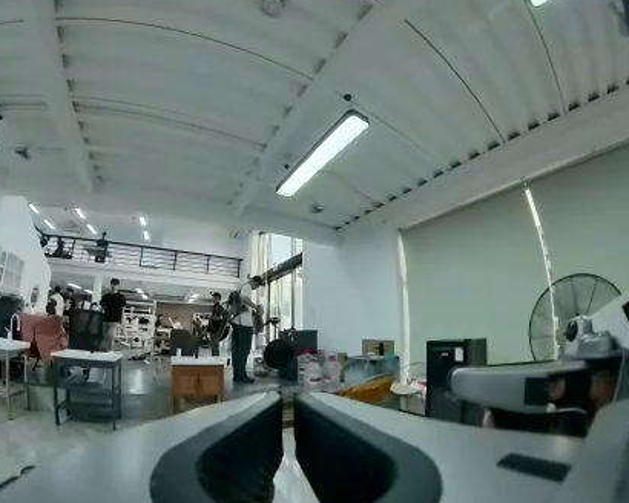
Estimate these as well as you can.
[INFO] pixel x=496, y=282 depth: 2.35 m
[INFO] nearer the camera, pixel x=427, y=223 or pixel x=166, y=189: pixel x=166, y=189
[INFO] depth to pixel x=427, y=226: 3.26 m
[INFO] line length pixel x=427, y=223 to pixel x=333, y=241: 1.75 m
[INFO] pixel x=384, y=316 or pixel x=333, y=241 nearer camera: pixel x=384, y=316
